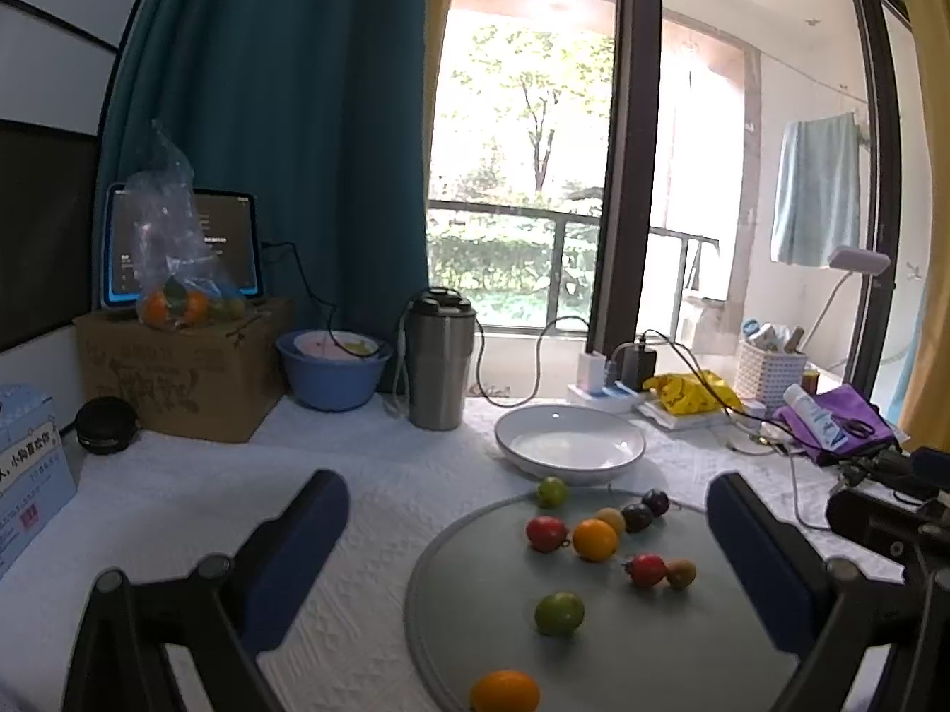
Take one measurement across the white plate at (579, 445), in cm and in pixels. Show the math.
Physical size ≈ 17.2 cm
Edge pixels: (495, 429), (638, 458)
Size in the image = √((638 - 495)² + (458 - 429)²) = 146 px
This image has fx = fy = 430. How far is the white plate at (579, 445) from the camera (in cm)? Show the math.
Depth = focal length · physical size / size in the image = 430 · 17.2 / 146 = 50.7 cm
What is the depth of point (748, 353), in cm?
66.2
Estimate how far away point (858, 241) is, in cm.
130.8
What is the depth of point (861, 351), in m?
0.932
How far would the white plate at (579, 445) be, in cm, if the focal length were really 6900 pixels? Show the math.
Depth = focal length · physical size / size in the image = 6900 · 17.2 / 146 = 812.9 cm
